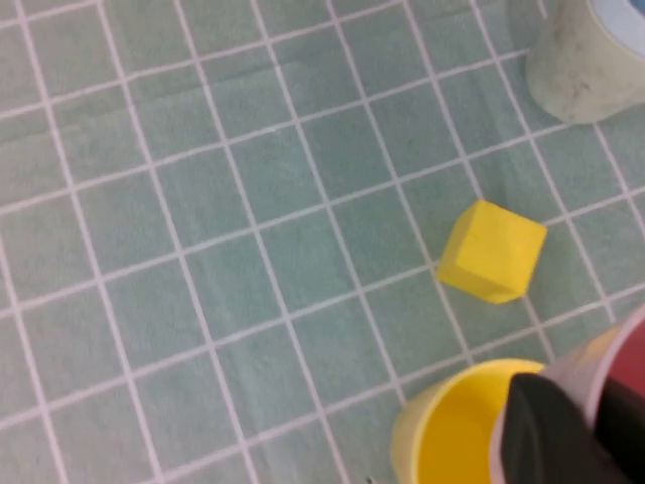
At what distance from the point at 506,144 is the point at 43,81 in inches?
10.05

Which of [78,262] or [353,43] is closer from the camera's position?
[78,262]

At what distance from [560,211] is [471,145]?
6.1 cm

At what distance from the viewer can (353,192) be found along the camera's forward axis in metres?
0.330

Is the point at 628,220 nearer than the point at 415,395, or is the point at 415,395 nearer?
the point at 415,395

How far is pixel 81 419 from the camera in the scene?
0.954 ft

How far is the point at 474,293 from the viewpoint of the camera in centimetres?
32.1

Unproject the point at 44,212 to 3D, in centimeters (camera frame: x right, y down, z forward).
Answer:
(-13.7, -1.9, 31.2)

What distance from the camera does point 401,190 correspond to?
333 millimetres

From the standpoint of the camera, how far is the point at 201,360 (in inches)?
11.85

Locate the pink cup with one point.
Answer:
[605,378]

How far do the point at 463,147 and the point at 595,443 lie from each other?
0.273 metres

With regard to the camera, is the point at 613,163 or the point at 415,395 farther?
the point at 613,163

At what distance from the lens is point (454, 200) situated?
1.099 feet

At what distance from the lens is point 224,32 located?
0.345m

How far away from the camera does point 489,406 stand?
0.973 feet

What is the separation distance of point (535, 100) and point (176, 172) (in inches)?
8.17

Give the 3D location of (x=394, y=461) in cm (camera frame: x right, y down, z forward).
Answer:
(3.7, 9.8, 28.5)
